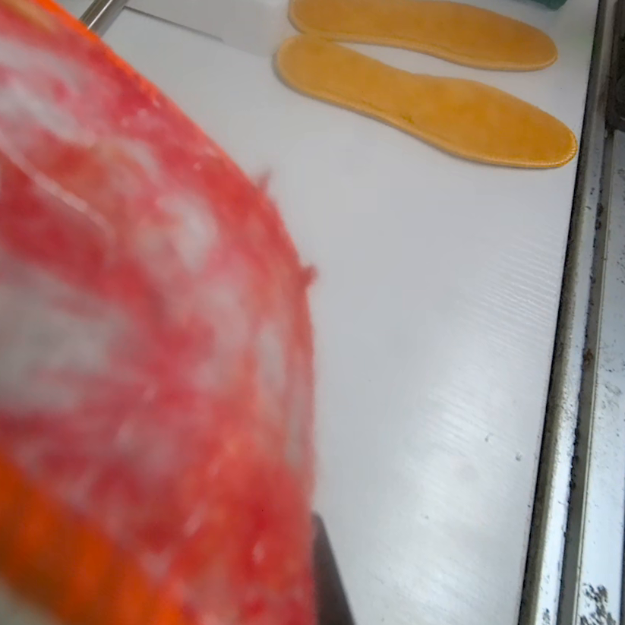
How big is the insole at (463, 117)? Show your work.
Actual size ≈ 23.8 cm
Edge pixels: (276, 55), (574, 154)
Size in pixels = sqrt((574 - 276)^2 + (154 - 55)^2) = 314 px
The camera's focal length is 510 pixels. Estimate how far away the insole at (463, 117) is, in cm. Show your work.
Depth = focal length * actual size / size in pixels = 510 * 23.8 / 314 = 38.7 cm
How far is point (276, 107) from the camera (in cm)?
37.2
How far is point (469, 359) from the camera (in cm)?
29.5
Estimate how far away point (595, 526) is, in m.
0.258
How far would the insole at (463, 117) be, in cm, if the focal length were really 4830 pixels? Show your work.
Depth = focal length * actual size / size in pixels = 4830 * 23.8 / 314 = 366.1 cm
